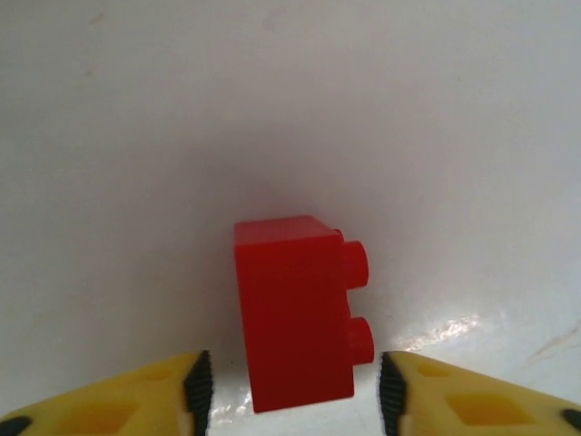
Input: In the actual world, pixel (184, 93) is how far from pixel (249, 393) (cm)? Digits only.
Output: 7.7
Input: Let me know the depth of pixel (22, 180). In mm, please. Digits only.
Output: 93
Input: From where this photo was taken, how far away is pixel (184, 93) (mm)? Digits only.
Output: 95
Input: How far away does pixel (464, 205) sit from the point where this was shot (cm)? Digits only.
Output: 10.7
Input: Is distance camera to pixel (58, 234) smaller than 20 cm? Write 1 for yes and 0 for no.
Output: 1
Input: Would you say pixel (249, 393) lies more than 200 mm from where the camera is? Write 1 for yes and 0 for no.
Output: 0
